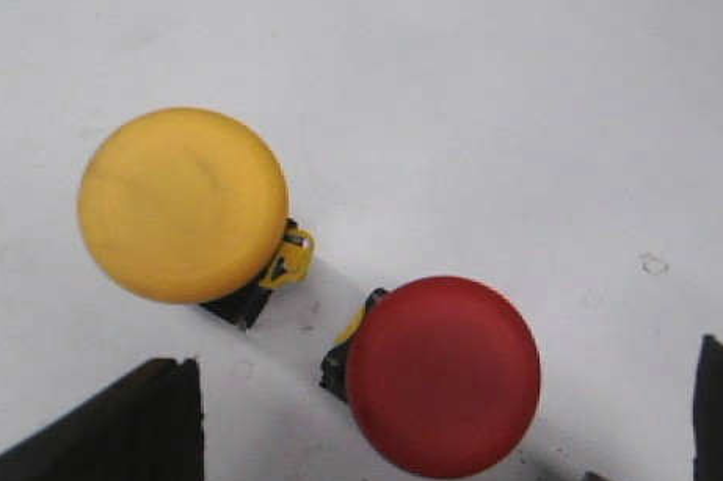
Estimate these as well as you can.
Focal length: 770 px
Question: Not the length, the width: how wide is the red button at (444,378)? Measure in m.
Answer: About 0.039 m

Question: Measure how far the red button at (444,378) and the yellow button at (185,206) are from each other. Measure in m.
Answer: About 0.060 m

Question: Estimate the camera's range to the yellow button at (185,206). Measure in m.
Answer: About 0.148 m

